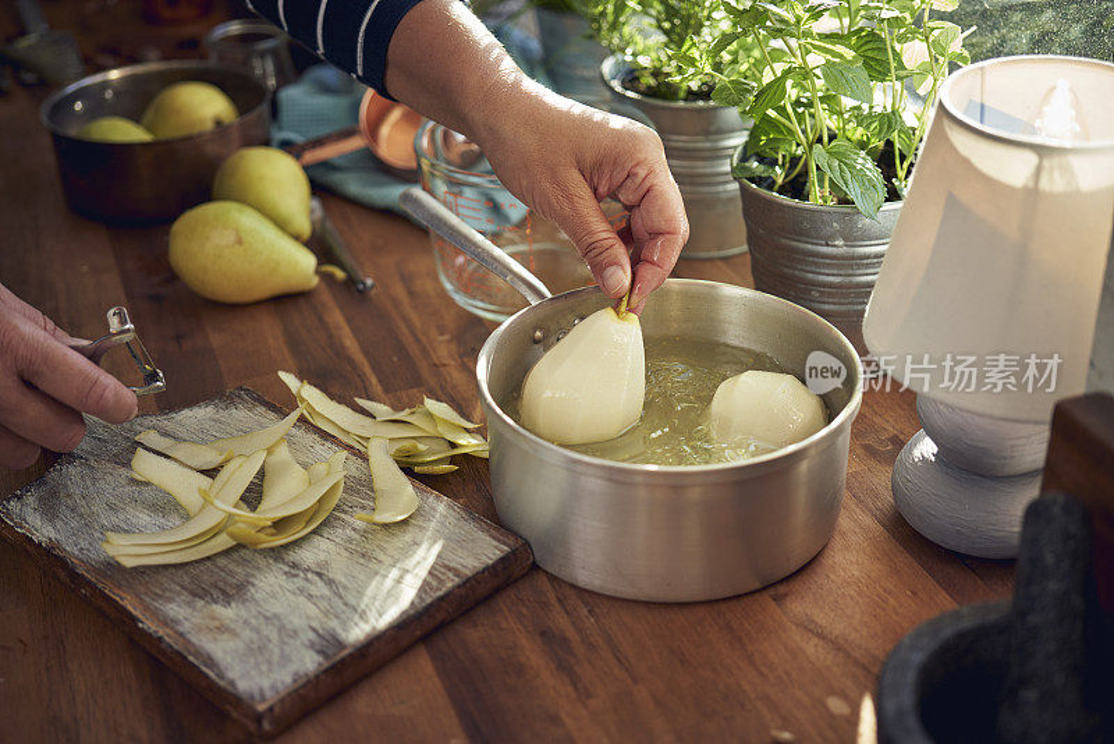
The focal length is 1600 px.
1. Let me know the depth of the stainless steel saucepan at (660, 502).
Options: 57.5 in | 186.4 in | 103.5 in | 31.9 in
31.9 in
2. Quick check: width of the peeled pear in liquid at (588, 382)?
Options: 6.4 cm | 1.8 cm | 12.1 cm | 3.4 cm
6.4 cm
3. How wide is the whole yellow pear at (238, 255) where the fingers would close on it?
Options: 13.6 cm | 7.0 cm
7.0 cm
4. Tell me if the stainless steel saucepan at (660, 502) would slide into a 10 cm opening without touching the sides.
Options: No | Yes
No
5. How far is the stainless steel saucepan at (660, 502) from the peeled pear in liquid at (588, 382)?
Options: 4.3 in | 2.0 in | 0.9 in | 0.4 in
4.3 in
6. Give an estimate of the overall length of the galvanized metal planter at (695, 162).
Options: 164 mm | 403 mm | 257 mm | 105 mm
164 mm
